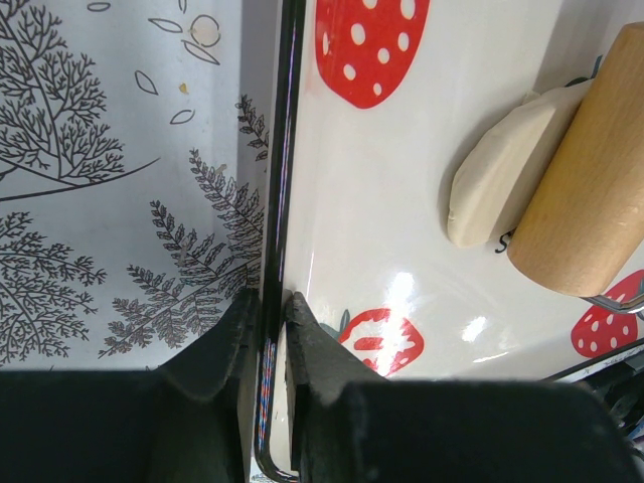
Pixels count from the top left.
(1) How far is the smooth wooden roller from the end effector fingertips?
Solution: 13.2 cm
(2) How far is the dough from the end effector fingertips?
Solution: 10.1 cm
